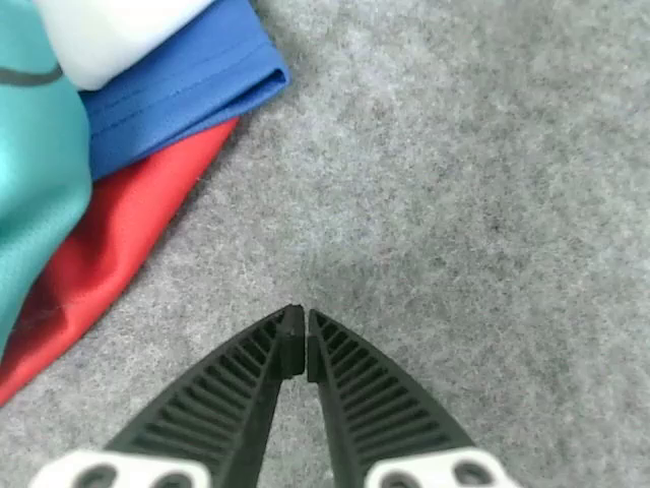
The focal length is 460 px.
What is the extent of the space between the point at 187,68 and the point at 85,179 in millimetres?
57

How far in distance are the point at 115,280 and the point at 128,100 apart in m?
0.069

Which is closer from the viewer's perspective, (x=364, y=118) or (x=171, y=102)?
(x=171, y=102)

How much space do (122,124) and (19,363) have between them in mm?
100

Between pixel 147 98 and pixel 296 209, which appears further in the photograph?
pixel 296 209

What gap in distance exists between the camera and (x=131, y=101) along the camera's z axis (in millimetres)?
176

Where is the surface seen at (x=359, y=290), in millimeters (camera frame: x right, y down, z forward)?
(11, 20, 198)

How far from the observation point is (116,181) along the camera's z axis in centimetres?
17.9

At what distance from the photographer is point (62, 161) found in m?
0.146

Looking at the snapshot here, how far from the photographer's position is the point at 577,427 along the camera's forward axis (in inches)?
7.68

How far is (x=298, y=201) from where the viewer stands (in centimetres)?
20.0

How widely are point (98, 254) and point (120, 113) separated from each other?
0.055 meters

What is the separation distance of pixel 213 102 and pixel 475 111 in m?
0.112

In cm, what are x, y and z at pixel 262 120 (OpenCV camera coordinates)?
(-3.2, -5.5, 20.2)

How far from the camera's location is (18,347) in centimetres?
17.5

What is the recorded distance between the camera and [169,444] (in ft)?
0.264

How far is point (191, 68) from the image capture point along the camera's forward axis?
0.581 feet

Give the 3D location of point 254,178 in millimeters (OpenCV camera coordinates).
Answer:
(-35, -29, 200)

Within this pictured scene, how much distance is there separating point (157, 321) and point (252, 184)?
0.071 metres

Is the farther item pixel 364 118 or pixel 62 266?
pixel 364 118

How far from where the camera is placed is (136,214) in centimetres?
17.8
